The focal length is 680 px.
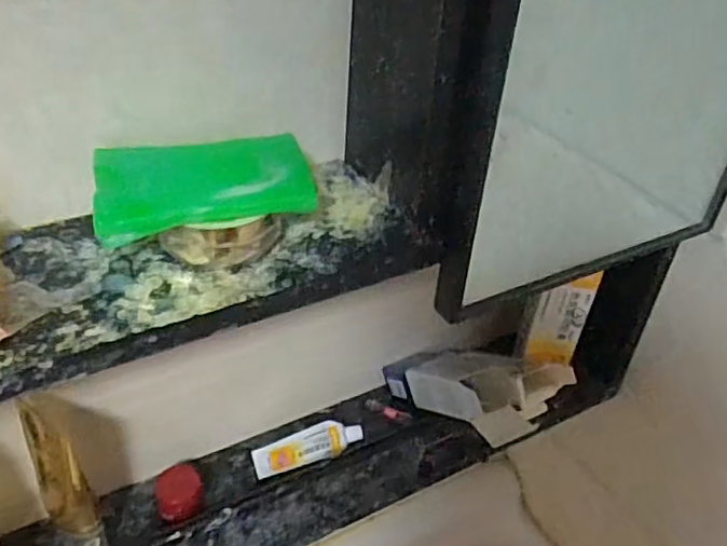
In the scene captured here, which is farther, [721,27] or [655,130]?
[655,130]

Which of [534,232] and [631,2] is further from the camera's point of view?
[534,232]

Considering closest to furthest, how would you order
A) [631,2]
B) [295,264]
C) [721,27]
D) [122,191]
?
[122,191] → [295,264] → [721,27] → [631,2]

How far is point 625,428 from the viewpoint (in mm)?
659

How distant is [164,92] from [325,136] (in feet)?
0.348

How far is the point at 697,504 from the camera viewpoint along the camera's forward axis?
23.82 inches

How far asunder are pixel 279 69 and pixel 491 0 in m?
0.149

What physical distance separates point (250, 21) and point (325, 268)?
0.149 meters

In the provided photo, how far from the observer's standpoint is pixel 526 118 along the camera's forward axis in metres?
0.652

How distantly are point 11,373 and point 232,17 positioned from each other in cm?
21.9

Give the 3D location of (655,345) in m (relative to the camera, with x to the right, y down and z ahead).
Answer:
(0.256, 0.064, 0.598)

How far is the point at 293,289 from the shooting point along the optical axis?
1.131 feet

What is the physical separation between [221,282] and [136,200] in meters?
0.057

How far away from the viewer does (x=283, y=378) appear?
54.7 centimetres

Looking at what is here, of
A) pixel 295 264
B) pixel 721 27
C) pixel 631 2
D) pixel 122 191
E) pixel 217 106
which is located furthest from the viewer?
pixel 631 2

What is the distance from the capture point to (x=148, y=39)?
0.359 metres

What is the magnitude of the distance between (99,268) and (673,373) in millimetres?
477

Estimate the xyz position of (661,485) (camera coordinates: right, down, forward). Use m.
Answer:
(0.278, 0.198, 0.635)

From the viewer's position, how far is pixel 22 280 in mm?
331

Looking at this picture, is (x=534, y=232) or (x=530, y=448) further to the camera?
(x=530, y=448)

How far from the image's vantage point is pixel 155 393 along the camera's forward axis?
0.488m

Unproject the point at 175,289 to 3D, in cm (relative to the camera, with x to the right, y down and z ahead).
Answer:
(-9.3, 0.8, 33.6)

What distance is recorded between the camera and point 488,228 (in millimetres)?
721
